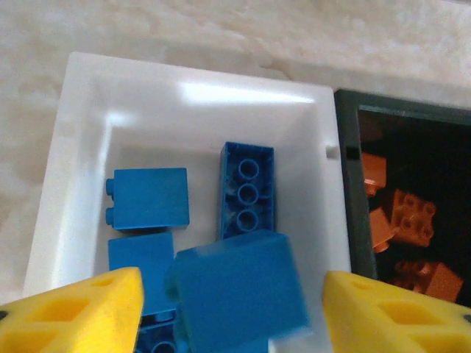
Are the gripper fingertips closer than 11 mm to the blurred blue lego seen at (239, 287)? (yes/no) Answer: no
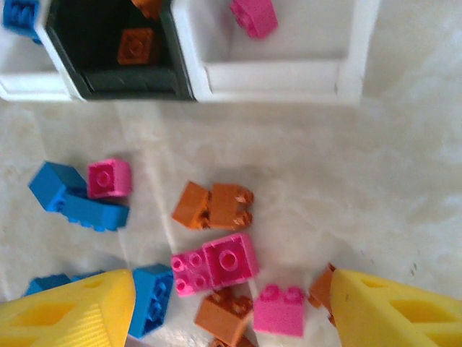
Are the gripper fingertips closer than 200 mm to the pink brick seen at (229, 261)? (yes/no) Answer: yes
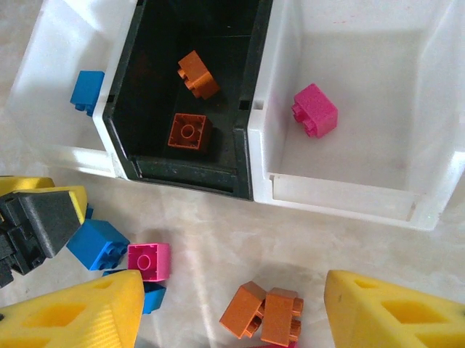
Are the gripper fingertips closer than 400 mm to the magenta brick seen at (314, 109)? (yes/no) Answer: yes
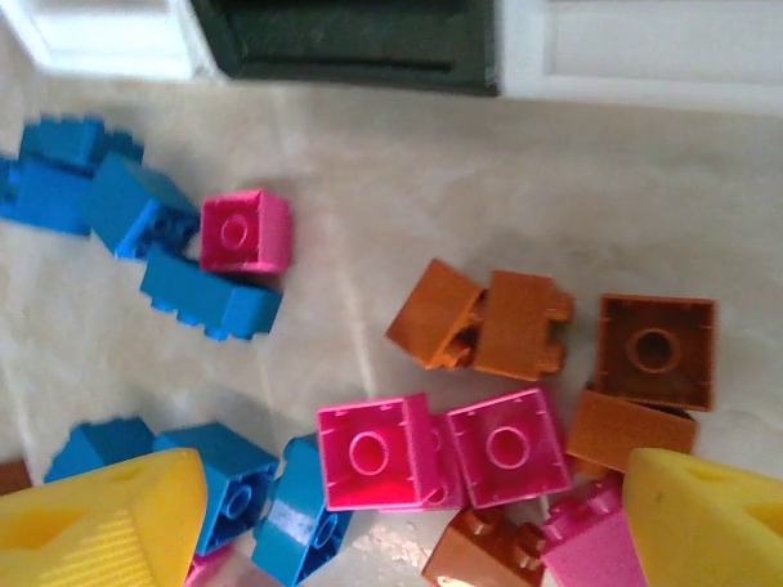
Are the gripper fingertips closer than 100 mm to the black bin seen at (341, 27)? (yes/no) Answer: no
